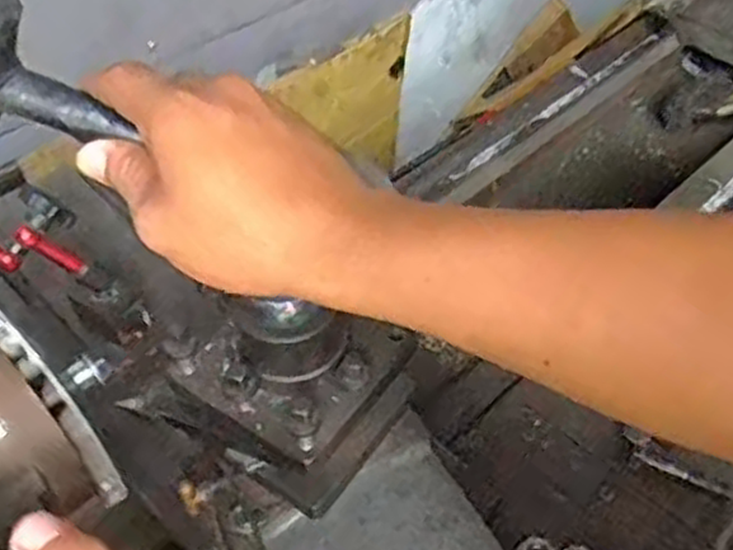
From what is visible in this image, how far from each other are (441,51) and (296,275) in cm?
103.5

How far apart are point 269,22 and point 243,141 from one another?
74.0 cm

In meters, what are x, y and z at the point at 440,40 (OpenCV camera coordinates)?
(0.117, -0.372, 1.286)

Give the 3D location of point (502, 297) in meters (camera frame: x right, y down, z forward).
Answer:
(0.051, 0.008, 0.305)

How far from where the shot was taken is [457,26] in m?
1.282

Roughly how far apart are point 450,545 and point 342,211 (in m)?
0.208

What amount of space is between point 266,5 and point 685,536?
0.773m

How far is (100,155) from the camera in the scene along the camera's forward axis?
37.8 centimetres

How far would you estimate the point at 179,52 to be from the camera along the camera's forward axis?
3.174 feet

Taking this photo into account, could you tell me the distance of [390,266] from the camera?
0.324 m

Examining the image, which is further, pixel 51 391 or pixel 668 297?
pixel 51 391

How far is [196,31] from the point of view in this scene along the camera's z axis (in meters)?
0.970

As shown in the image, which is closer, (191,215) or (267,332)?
(191,215)

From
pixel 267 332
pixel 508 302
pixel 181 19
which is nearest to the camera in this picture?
pixel 508 302

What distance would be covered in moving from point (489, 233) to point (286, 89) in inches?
27.75

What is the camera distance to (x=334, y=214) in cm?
33.7

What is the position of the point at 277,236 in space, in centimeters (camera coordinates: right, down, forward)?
(-3.6, -1.6, 33.6)

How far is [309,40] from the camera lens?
3.497 feet

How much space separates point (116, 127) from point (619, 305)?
0.237m

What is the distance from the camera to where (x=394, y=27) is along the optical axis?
105.5 cm

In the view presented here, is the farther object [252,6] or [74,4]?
[252,6]

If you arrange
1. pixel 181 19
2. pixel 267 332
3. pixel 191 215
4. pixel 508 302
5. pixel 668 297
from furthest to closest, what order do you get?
1. pixel 181 19
2. pixel 267 332
3. pixel 191 215
4. pixel 508 302
5. pixel 668 297

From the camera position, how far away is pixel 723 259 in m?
0.274
